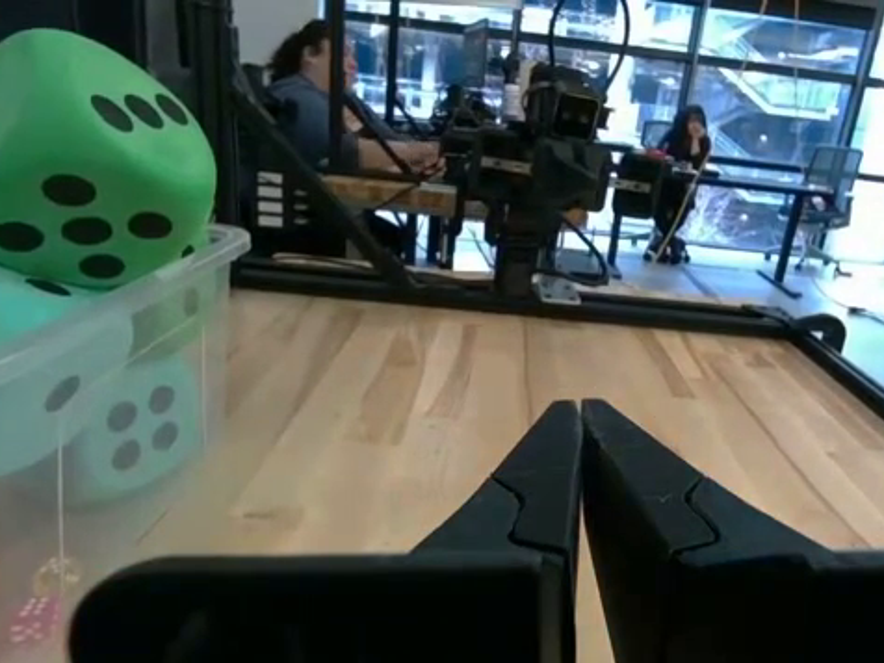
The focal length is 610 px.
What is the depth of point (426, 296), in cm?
75.6
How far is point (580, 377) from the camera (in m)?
0.604
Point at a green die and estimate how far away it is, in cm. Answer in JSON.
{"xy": [77, 149], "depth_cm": 22.7}
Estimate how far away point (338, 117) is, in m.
1.815
